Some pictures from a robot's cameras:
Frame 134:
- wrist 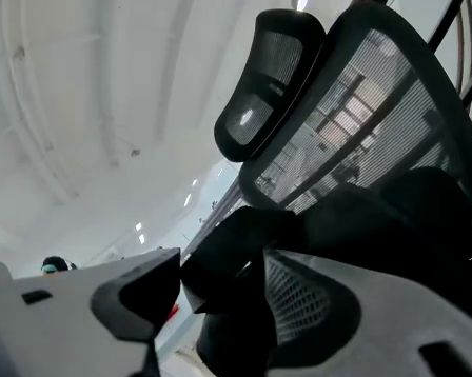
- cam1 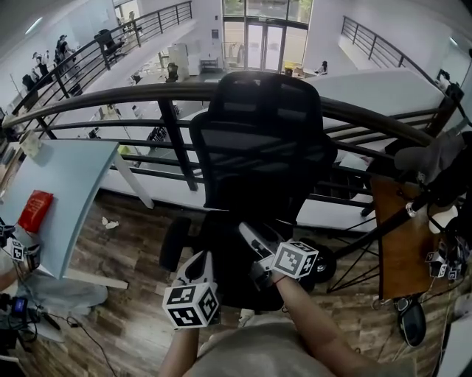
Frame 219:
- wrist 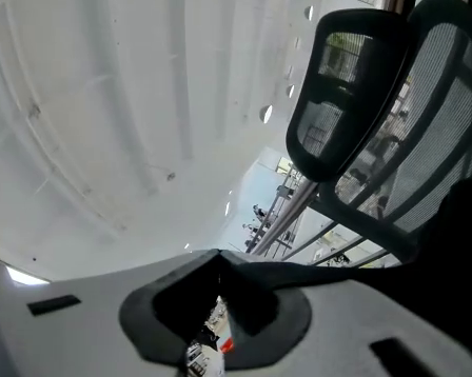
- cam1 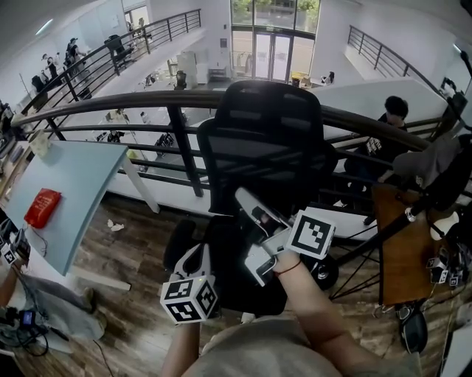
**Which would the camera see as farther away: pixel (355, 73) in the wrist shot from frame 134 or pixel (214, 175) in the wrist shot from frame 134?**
Pixel (214, 175) in the wrist shot from frame 134

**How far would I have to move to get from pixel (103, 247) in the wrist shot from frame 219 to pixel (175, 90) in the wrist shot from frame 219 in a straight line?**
3.60 m

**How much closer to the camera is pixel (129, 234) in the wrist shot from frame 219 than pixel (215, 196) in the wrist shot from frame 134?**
2.90 m

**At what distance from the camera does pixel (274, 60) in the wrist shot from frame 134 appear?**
0.27 m

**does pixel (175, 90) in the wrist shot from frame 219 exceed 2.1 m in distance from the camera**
Yes

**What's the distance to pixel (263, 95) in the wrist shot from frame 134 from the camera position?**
0.34 m

